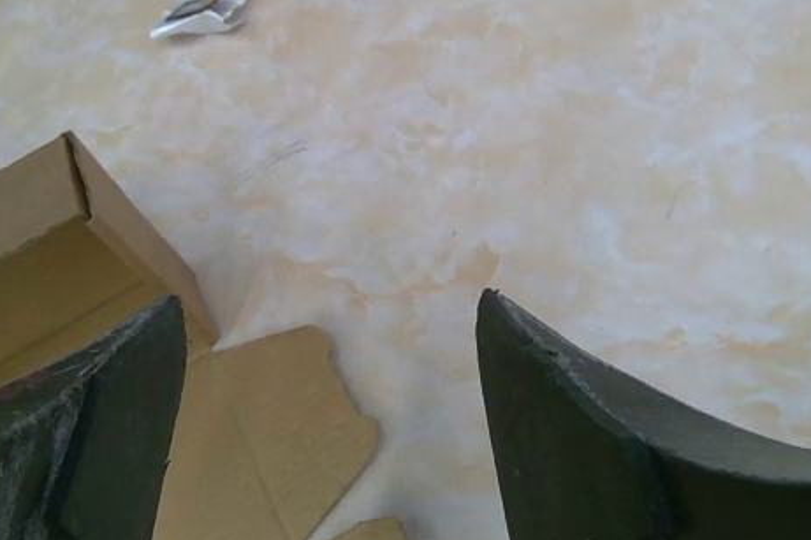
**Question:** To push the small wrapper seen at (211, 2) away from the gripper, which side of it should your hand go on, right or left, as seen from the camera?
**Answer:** Right.

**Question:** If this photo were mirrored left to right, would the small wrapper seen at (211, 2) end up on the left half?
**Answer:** No.

